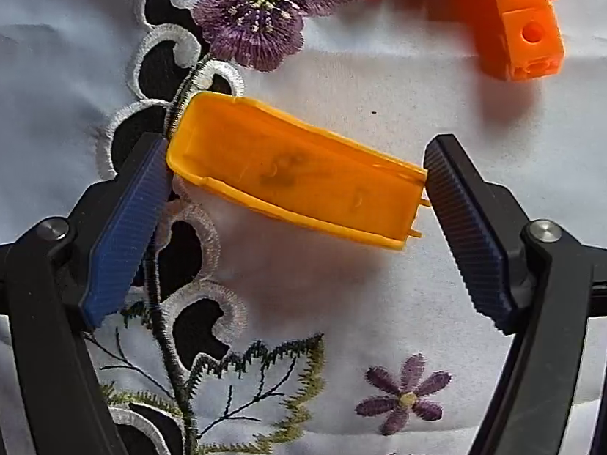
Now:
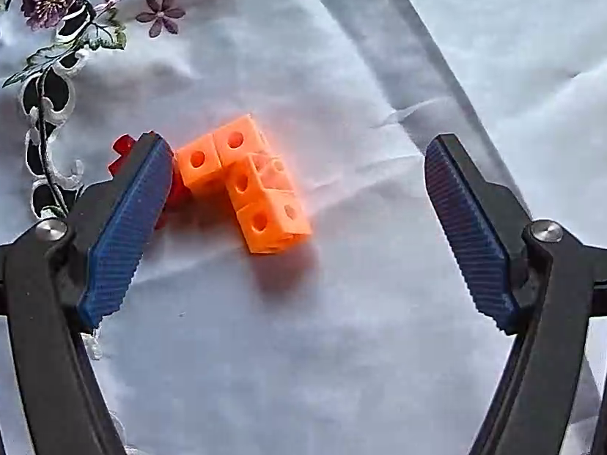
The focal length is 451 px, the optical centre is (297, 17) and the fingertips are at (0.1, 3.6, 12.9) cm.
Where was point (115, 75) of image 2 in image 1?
out of view
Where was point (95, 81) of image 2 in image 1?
out of view
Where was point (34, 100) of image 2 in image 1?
out of view
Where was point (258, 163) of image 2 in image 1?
out of view
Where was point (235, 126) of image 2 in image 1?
out of view
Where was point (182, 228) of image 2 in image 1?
[405, 10]
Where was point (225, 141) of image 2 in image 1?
out of view
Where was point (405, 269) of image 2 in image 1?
out of view
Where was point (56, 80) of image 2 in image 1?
out of view
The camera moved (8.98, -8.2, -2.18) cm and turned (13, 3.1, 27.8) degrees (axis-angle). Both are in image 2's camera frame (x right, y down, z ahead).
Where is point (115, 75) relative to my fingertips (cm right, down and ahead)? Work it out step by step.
Same point in image 1: out of view, so can't triangulate
Estimated depth ≈ 24.0 cm
Right of the camera ≈ -10.3 cm
Down from the camera ≈ 3.3 cm
Offset = (right, down, depth) − fingertips = (-10.3, 3.3, 24.0) − (0.1, 3.6, 12.9) = (-10.4, -0.3, 11.1) cm
Between the fingers? no
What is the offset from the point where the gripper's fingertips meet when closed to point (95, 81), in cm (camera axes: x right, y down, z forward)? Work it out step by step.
Same point in image 1: out of view, so can't triangulate
Estimated depth ≈ 23.6 cm
Right of the camera ≈ -11.4 cm
Down from the camera ≈ 3.7 cm
Offset = (right, down, depth) − fingertips = (-11.4, 3.7, 23.6) − (0.1, 3.6, 12.9) = (-11.5, 0.1, 10.7) cm
Between the fingers? no
